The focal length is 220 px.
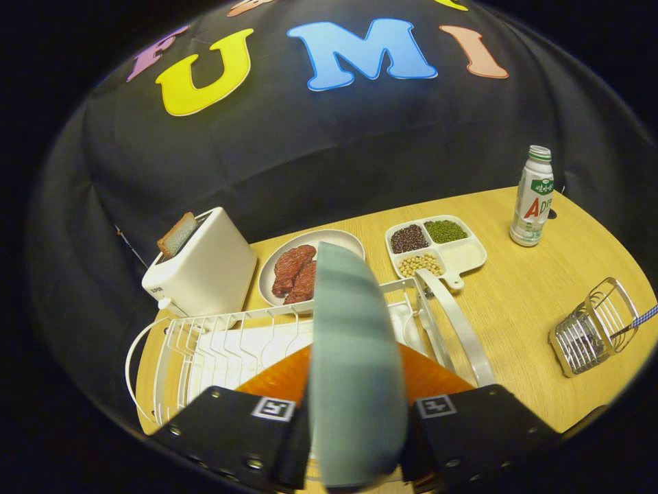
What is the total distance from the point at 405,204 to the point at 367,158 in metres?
0.191

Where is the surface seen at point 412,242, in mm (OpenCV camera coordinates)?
(144, -10, 373)

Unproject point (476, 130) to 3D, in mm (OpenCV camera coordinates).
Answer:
(417, -406, 470)

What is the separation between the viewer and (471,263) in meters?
0.291

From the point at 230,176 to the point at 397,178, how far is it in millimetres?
446

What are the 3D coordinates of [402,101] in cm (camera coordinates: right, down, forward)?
(17.2, -43.5, 44.1)

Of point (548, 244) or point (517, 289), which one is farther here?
point (548, 244)

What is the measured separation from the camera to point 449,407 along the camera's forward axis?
50 mm

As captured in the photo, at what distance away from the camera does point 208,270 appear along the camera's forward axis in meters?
0.309

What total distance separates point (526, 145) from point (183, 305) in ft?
3.381

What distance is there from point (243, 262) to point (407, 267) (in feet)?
0.967

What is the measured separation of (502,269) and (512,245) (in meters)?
0.076

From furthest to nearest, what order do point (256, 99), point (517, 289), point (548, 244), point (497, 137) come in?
point (497, 137)
point (256, 99)
point (548, 244)
point (517, 289)

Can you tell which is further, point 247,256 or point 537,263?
point 247,256

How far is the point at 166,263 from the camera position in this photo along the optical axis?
26.6cm

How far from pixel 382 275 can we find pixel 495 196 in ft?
1.275

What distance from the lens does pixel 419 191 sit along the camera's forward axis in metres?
0.589

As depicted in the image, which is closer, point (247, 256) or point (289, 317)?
point (289, 317)

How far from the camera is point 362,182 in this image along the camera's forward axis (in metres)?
0.568

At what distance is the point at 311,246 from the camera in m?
0.438

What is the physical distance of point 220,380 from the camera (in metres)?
0.240

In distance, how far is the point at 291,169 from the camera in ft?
1.751

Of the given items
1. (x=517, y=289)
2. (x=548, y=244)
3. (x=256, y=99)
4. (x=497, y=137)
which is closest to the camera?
(x=517, y=289)
